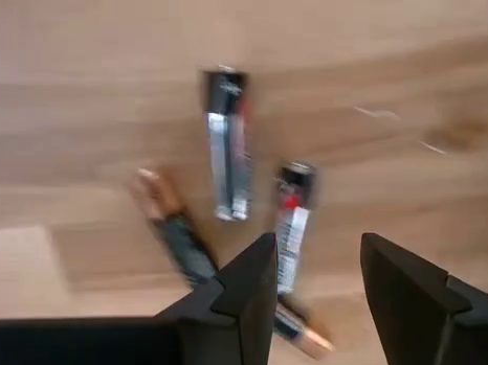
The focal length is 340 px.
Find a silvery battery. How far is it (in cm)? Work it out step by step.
Pixel: (226, 82)
Edge pixels: (225, 69), (231, 220)
Apparent span = √((231 − 225)² + (220 − 69)²) = 151 px
Real span ≈ 5.5 cm
Distance = focal length × real span / apparent span = 340 × 5.5 / 151 = 12.4 cm
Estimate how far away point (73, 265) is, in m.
0.14
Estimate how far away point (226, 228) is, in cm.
13.4
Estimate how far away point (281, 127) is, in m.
0.12
